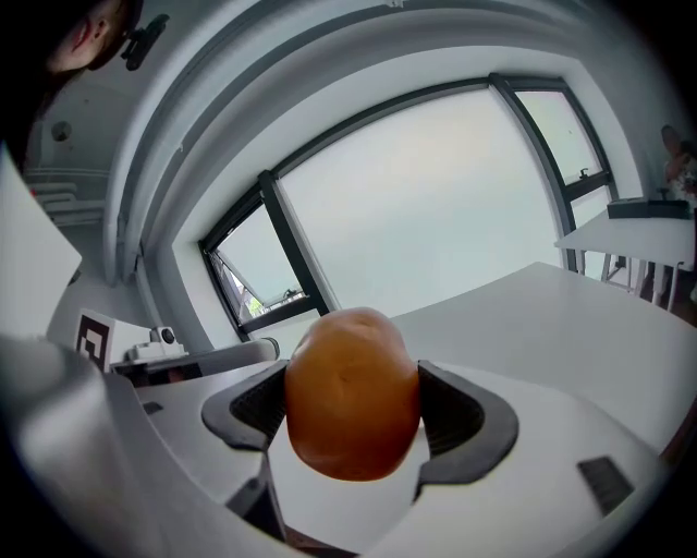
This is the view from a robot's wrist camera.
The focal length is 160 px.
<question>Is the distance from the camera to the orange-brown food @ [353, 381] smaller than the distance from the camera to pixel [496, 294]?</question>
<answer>Yes.</answer>
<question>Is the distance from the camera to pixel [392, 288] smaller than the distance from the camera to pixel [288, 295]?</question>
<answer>Yes.</answer>
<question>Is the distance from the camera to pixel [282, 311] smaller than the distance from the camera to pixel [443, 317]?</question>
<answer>No.</answer>
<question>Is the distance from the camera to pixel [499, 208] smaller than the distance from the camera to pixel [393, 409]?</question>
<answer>No.</answer>
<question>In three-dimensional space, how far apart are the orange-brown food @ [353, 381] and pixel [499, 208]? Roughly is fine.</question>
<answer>114 centimetres.</answer>
